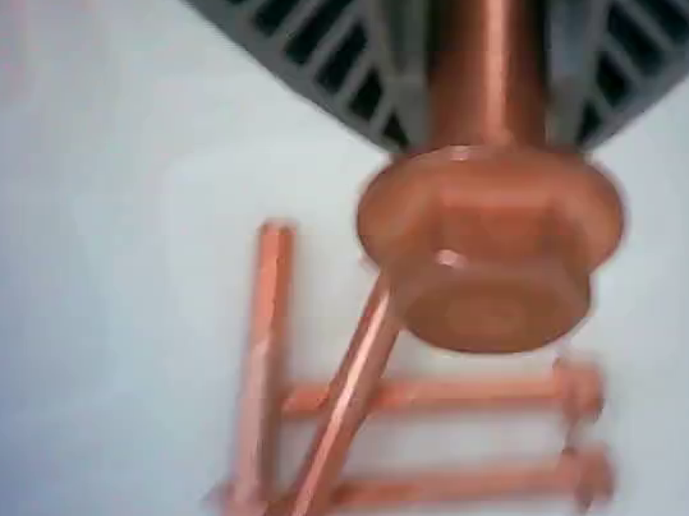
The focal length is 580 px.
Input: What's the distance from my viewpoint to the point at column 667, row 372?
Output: 28.0 centimeters from the camera.
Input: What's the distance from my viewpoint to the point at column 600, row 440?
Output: 27.9 centimeters from the camera.
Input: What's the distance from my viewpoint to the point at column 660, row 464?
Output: 27.3 centimeters from the camera.
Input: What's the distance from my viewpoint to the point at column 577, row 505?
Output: 27.3 centimeters from the camera.
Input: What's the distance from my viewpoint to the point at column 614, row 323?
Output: 28.8 centimeters from the camera.
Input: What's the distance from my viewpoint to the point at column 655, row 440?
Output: 27.6 centimeters from the camera.
